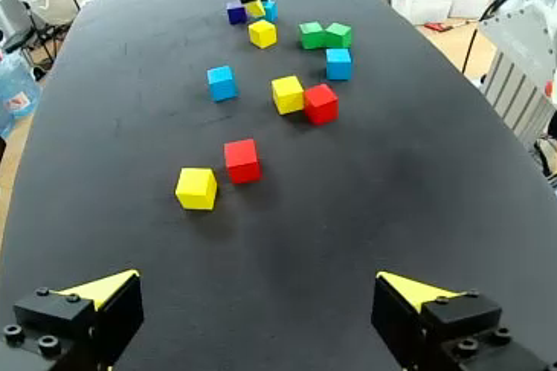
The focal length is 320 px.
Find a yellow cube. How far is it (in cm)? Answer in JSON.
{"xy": [199, 183], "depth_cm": 30.2}
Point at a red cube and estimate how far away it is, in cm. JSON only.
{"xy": [238, 153], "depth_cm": 31.9}
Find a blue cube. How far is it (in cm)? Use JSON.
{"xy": [218, 77], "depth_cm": 39.6}
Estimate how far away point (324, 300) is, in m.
0.25
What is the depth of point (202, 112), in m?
0.41
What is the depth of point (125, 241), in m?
0.30
